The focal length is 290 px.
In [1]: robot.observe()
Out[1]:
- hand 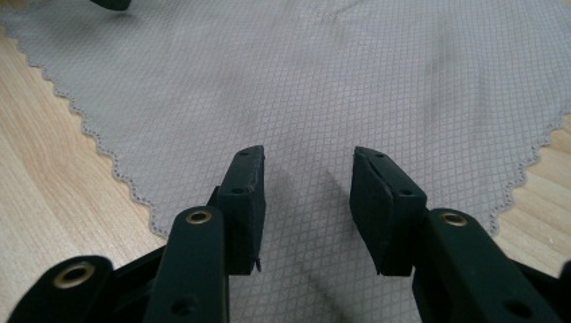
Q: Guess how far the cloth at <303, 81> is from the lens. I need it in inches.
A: 5.5 inches
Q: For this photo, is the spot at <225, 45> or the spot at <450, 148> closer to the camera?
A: The spot at <450, 148>
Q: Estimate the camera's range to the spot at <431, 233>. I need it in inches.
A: 2.5 inches
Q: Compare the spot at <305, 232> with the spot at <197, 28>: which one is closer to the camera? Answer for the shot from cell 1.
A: The spot at <305, 232>
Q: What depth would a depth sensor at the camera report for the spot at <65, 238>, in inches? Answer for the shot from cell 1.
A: 4.0 inches
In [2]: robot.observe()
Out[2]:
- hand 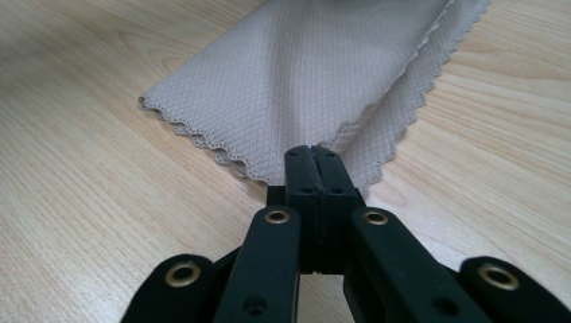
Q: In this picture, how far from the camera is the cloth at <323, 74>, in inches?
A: 6.5 inches
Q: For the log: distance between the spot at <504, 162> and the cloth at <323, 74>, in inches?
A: 3.9 inches
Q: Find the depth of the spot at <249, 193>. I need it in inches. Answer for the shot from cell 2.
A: 4.9 inches
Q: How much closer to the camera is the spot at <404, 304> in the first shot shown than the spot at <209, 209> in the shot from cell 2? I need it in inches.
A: 1.1 inches
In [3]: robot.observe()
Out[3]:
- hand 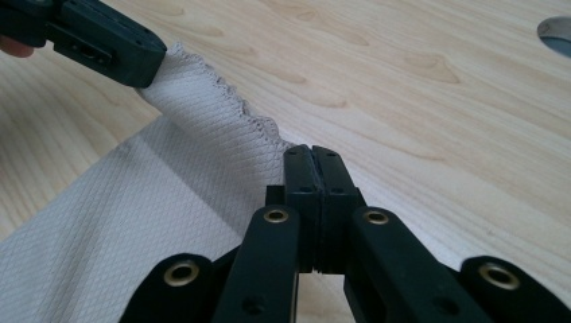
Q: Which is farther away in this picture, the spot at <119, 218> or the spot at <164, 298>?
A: The spot at <119, 218>
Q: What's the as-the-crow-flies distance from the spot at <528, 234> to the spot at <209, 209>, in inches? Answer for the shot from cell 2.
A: 5.0 inches
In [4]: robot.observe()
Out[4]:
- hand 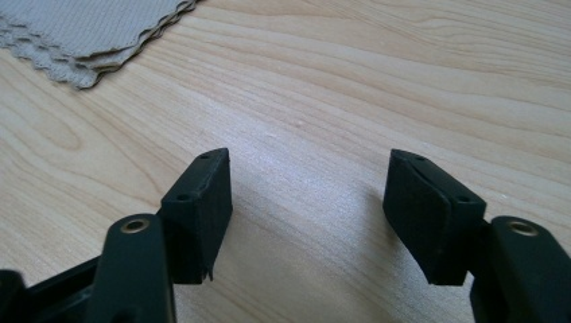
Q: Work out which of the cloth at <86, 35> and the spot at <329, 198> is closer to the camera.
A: The spot at <329, 198>
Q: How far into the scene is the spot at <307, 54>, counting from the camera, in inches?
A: 5.8 inches
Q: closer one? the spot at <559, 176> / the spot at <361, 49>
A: The spot at <559, 176>
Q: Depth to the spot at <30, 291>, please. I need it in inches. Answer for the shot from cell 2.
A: 4.1 inches
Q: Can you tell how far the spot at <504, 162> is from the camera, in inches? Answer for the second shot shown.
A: 5.2 inches
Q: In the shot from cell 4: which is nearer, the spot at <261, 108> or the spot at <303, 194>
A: The spot at <303, 194>
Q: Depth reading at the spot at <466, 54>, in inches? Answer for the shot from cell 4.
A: 5.8 inches
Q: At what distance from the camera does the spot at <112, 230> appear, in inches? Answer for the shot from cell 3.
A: 5.9 inches
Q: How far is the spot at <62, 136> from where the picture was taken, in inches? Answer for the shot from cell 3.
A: 7.4 inches
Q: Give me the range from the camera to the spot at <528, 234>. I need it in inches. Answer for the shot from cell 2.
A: 4.5 inches
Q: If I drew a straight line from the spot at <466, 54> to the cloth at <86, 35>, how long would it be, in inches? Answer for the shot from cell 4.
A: 7.8 inches
